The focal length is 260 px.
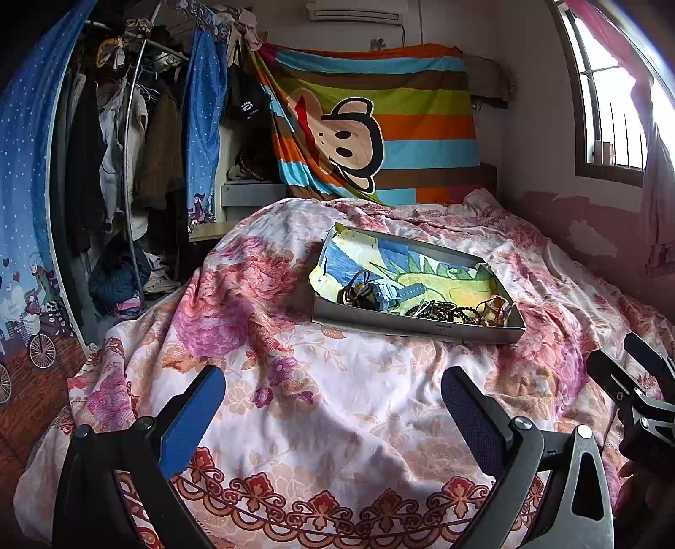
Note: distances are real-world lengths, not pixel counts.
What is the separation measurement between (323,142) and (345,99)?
34.1cm

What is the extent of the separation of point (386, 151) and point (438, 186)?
1.417 feet

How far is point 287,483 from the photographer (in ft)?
0.506

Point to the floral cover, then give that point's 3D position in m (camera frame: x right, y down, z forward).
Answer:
(338, 422), at (0.004, 0.104, 0.193)

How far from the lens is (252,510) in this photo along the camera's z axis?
131 mm

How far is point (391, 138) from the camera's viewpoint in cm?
147.7

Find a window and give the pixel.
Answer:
[612,106]

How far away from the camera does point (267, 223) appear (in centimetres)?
64.9

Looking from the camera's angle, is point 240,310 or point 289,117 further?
point 289,117

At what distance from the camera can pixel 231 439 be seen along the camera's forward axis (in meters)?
0.179

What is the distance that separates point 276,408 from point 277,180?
51.92 inches

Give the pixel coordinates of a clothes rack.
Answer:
(125,148)

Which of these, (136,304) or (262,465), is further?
(136,304)

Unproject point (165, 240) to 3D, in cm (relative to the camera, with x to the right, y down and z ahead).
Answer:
(-83.8, -26.8, 108.2)

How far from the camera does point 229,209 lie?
1406mm

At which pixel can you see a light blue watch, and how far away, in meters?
(386,292), 0.329 meters

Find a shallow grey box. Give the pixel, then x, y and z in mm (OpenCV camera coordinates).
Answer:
(414, 327), at (110, 46, 342)

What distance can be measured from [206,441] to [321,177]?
1442 millimetres

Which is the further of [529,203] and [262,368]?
[529,203]

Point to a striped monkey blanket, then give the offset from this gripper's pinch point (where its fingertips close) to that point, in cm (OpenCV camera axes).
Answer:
(371, 127), offset (25.1, -112.6, 130.4)

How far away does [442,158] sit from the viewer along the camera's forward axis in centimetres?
151.0

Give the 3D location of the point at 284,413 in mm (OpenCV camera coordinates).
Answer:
(-43, 105, 208)

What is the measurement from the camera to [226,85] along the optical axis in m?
0.868
